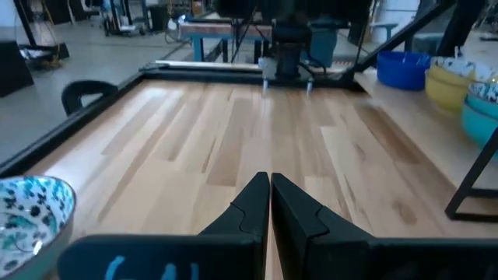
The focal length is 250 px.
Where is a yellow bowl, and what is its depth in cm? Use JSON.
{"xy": [447, 93], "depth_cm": 37.3}
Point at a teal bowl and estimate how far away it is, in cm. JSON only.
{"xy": [479, 124], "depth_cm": 27.9}
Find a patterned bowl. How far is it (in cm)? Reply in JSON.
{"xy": [39, 197], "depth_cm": 23.4}
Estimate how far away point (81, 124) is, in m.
0.423
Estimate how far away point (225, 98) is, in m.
0.548
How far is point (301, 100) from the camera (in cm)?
55.2
